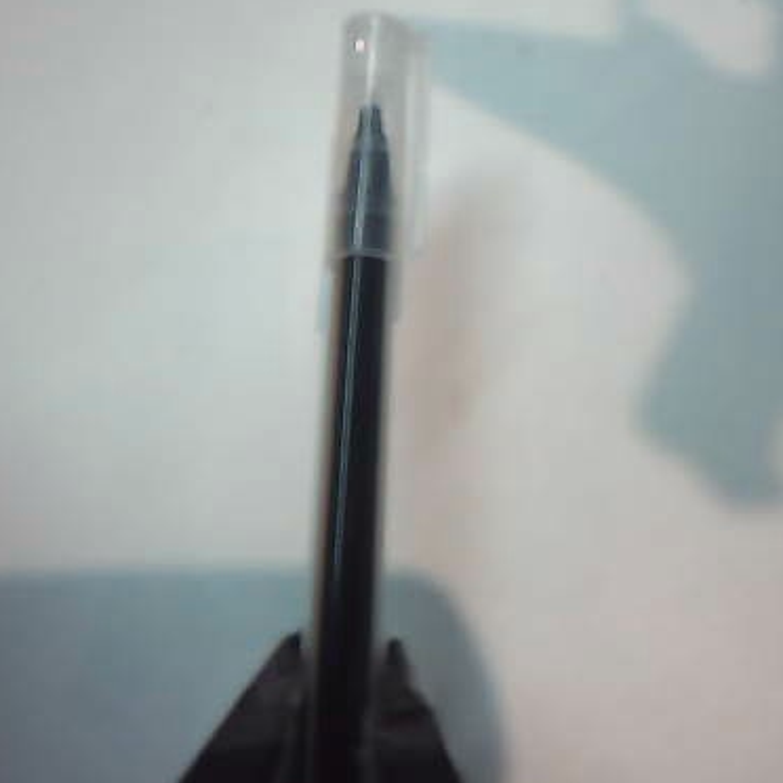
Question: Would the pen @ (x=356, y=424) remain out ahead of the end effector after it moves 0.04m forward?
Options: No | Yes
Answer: No

